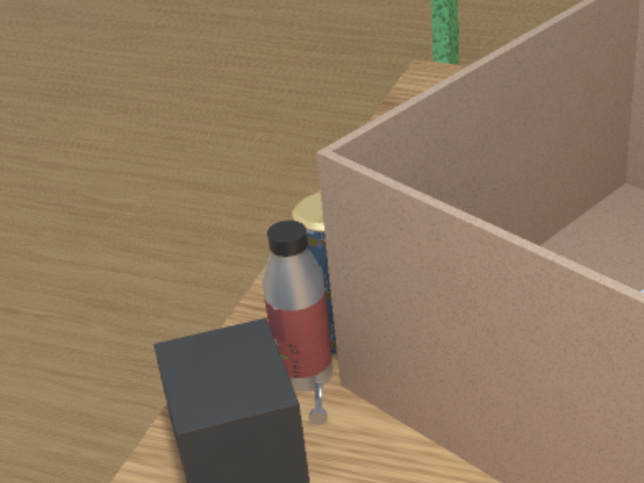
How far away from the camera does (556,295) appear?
0.744 meters

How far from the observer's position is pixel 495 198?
3.392 feet

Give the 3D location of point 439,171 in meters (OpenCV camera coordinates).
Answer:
(0.093, -0.056, 0.961)

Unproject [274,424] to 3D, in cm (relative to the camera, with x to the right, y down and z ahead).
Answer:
(-3.4, 13.0, 85.7)

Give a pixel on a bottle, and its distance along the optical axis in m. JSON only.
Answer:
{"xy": [297, 306], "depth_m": 0.934}

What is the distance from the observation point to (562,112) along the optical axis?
1059mm

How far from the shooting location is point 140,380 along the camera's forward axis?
1938 mm

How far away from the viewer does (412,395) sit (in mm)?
915

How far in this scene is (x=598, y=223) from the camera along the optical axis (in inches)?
44.81

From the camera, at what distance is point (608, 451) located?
2.541 ft

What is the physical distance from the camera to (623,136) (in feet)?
3.783

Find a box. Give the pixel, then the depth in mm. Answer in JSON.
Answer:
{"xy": [233, 415], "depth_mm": 848}
